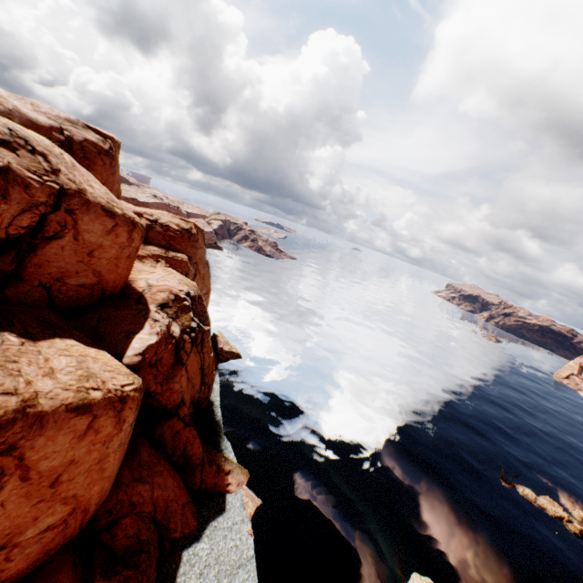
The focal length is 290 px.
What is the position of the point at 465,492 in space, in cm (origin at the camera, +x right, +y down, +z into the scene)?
(2303, 2666, 3869)

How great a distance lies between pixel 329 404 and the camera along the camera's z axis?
47.2 m

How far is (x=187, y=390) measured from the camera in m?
28.5

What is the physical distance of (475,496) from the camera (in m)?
38.7

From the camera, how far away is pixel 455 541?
31.5 meters

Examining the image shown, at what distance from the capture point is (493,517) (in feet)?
119

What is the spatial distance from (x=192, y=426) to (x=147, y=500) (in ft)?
24.5

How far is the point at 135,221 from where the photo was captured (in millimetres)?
26953

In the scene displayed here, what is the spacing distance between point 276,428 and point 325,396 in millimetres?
12993

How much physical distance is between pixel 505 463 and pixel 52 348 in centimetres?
6276

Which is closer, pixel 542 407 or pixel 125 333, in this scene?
pixel 125 333

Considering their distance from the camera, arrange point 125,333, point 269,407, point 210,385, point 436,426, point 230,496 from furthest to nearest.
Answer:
1. point 436,426
2. point 269,407
3. point 210,385
4. point 230,496
5. point 125,333

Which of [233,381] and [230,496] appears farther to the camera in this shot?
[233,381]

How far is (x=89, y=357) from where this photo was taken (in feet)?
59.9

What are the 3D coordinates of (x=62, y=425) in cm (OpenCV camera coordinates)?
(-1175, 689, 1495)

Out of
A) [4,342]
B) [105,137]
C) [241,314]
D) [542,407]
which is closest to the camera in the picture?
[4,342]

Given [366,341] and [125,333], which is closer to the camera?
[125,333]

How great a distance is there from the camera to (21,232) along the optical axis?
61.9 ft

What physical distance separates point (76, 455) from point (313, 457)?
1072 inches

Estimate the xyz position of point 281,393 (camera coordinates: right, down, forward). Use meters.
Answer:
(-1.50, 16.09, 45.78)

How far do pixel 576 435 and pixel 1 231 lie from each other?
4026 inches

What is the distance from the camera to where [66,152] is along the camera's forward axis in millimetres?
25953

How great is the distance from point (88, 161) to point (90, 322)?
15653 mm
